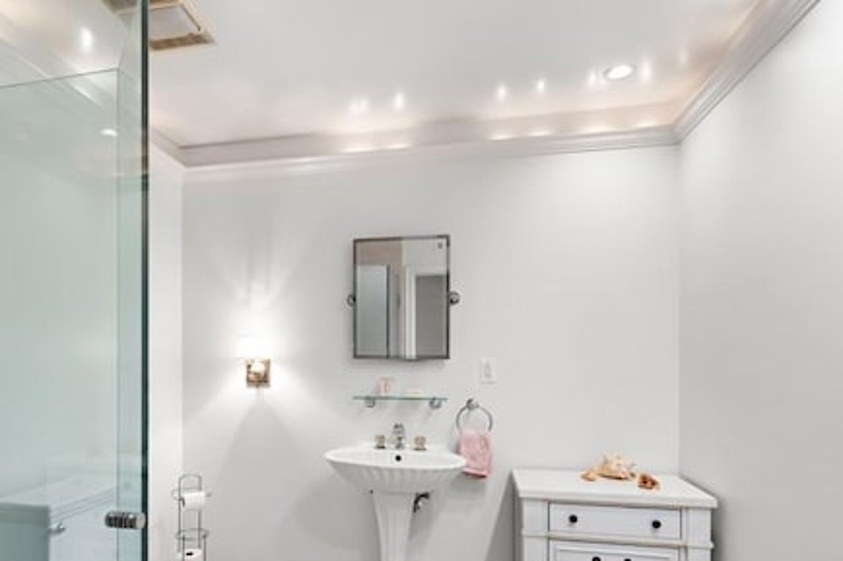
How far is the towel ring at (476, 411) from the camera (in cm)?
283.8
